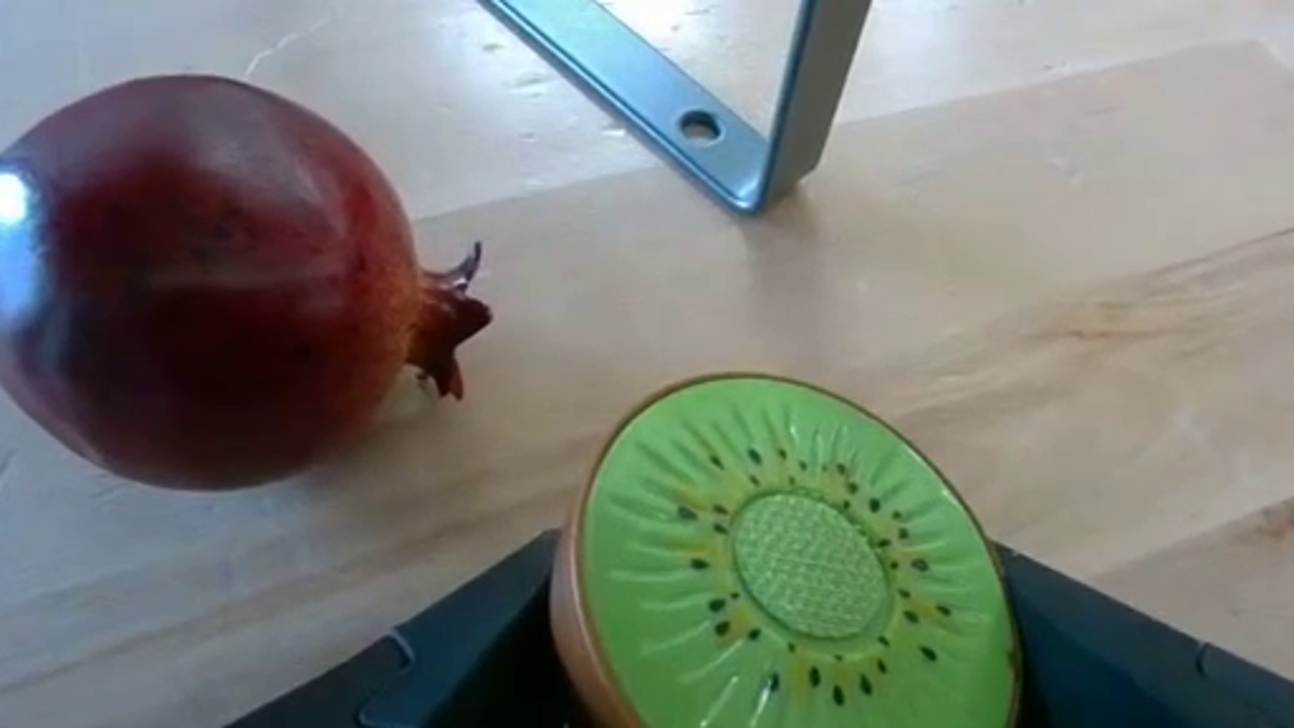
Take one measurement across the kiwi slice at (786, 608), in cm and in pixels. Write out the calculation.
True span ≈ 4.6 cm
Opposite edges: (580, 505), (1012, 721)
Span in the image = √((1012 − 580)² + (721 − 505)²) = 483 px
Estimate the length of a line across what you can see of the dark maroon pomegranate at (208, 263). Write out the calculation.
True span ≈ 4.4 cm
Opposite edges: (125, 85), (304, 467)
Span in the image = √((304 − 125)² + (467 − 85)²) = 422 px
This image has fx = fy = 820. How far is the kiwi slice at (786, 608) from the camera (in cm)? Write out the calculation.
Depth = focal length × true span / span in the image = 820 × 4.6 / 483 = 7.8 cm
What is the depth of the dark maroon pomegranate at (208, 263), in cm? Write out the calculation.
Depth = focal length × true span / span in the image = 820 × 4.4 / 422 = 8.5 cm
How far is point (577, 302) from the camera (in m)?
0.128
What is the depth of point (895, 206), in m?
0.143
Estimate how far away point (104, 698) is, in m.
0.098
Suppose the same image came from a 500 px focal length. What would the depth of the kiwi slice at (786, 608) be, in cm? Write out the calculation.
Depth = focal length × true span / span in the image = 500 × 4.6 / 483 = 4.8 cm
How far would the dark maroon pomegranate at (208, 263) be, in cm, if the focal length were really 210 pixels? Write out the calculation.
Depth = focal length × true span / span in the image = 210 × 4.4 / 422 = 2.2 cm
